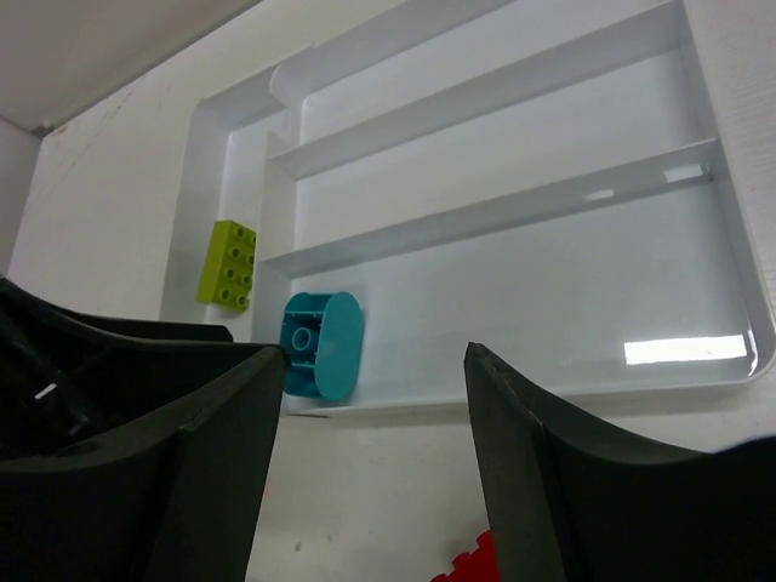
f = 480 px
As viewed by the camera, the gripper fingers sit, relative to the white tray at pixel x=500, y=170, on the left.
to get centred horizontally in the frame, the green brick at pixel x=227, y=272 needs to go right.
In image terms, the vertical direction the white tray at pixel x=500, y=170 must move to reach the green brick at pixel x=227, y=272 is down.
